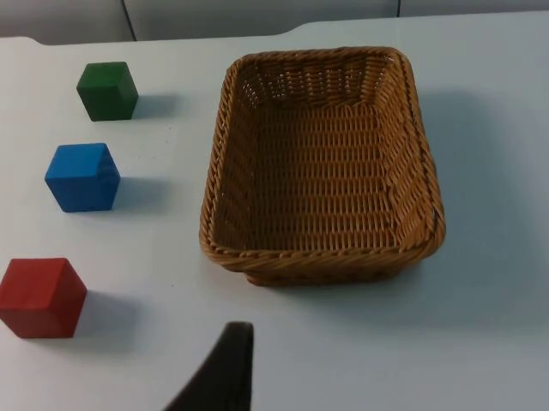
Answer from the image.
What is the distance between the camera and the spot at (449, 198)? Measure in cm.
51.3 centimetres
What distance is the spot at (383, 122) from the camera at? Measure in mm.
579 millimetres
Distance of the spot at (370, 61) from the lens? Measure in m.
0.580 metres
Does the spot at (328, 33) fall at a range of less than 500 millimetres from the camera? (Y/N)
N
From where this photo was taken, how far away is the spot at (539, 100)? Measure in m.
0.596 metres
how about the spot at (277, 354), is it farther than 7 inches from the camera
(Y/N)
Y
